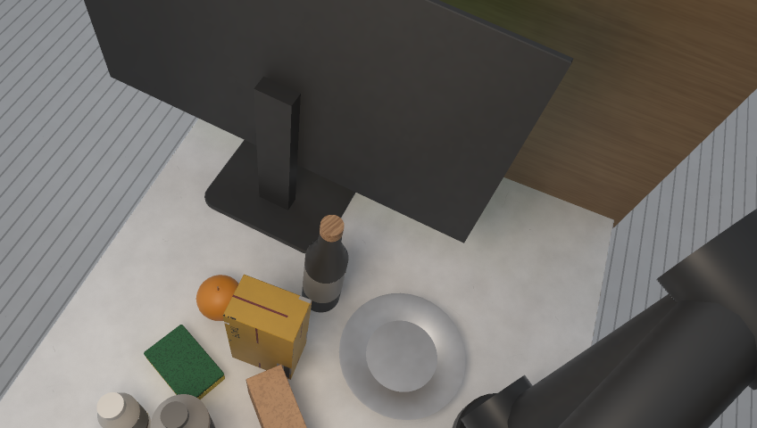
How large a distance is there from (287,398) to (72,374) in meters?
0.31

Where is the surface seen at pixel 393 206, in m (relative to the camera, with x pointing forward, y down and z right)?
(0.900, -0.011, 0.022)

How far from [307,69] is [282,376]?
0.40 m

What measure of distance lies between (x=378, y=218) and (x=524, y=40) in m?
0.51

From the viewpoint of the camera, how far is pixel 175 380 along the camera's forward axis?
0.82 metres

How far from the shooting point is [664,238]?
6.379 ft

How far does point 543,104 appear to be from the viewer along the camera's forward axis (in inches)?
24.54

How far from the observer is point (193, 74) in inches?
33.50

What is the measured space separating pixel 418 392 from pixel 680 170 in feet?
5.36

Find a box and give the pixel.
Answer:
(267, 325)

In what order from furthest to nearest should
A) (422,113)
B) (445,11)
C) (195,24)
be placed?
1. (195,24)
2. (422,113)
3. (445,11)

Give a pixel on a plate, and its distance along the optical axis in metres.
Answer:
(402,356), 0.908 metres

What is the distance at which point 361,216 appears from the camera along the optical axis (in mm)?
1024

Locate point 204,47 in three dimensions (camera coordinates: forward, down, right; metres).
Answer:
(0.791, -0.221, -0.230)

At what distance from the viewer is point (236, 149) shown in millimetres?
1054

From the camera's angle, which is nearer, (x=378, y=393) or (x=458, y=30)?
(x=458, y=30)

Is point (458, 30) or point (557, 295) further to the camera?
point (557, 295)

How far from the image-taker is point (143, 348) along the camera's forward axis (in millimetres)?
862

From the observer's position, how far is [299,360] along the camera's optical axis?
0.89 meters
